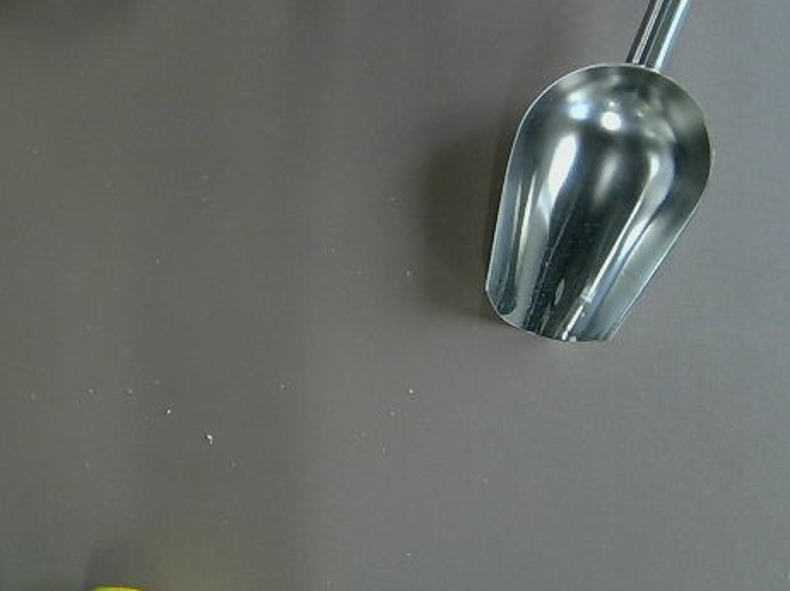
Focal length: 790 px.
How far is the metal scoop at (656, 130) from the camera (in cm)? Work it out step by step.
True span ≈ 8.3 cm
Endpoints: (565, 75), (710, 162)
Apparent span = √((710 - 565)² + (162 - 75)²) = 169 px
Depth = focal length × true span / apparent span = 790 × 8.3 / 169 = 38.8 cm
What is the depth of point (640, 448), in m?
0.42
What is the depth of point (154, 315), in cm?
44.2
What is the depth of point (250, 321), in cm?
43.9
